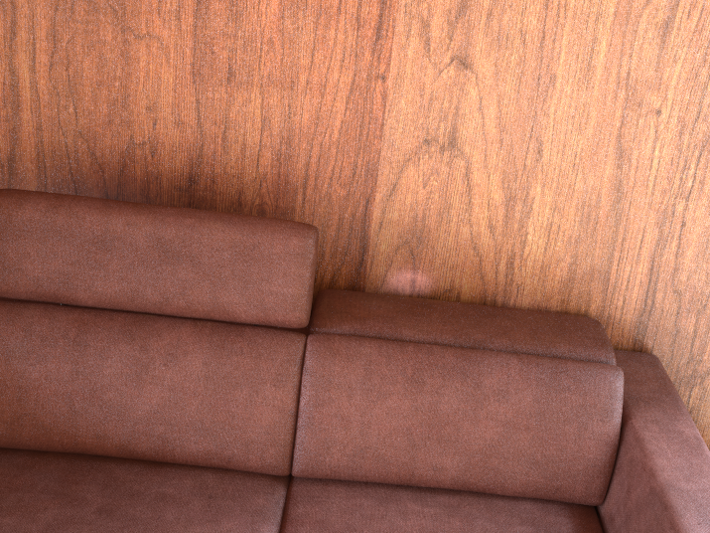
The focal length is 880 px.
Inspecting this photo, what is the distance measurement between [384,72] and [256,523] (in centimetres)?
91

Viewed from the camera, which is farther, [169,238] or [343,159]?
[343,159]

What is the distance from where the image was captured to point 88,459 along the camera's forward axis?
1.73m

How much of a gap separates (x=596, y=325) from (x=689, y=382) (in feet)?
1.08

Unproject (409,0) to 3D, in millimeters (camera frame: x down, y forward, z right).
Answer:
(-527, 1733, 108)

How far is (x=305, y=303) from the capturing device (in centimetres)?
174

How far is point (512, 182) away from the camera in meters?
1.87

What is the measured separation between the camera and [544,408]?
1.71m

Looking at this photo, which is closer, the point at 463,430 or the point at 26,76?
the point at 463,430

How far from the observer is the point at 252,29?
178 centimetres

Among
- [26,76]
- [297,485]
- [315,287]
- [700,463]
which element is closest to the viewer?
[700,463]

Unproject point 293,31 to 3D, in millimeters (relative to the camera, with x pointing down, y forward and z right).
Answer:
(-471, 1771, -123)

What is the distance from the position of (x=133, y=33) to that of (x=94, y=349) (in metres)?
0.63

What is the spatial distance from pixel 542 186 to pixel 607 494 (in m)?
0.65

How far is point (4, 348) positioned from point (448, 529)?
903mm

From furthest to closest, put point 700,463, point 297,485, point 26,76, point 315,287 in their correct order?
point 315,287 → point 26,76 → point 297,485 → point 700,463

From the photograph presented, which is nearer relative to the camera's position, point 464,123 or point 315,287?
point 464,123

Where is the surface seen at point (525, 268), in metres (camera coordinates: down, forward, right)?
(0.01, 1.95, 0.38)

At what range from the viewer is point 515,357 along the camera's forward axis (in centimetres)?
175

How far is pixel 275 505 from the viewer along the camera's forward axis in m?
1.67

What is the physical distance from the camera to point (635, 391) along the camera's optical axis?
183 centimetres

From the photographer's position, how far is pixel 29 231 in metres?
1.73

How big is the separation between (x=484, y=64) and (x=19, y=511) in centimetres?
120
